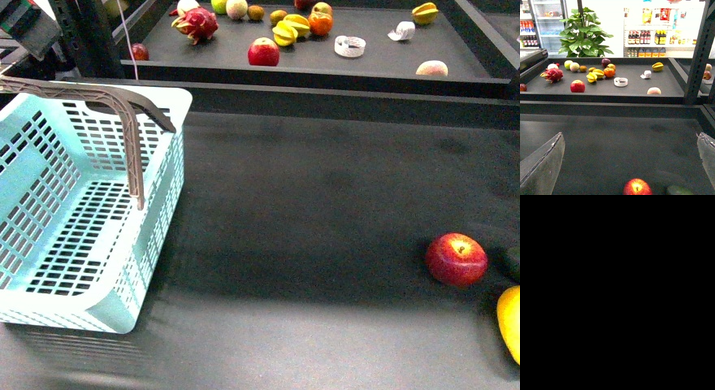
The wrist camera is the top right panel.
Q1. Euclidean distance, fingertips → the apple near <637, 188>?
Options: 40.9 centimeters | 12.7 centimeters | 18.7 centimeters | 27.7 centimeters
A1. 40.9 centimeters

